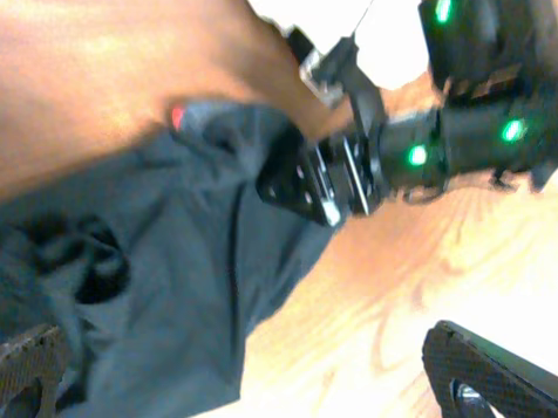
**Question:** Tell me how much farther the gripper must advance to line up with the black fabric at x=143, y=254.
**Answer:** 186 millimetres

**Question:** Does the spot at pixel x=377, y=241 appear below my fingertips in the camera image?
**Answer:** No

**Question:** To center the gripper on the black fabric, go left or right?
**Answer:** Left

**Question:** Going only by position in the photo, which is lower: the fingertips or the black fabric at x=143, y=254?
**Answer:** The fingertips

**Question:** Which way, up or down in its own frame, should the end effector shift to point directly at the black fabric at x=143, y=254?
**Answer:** Down

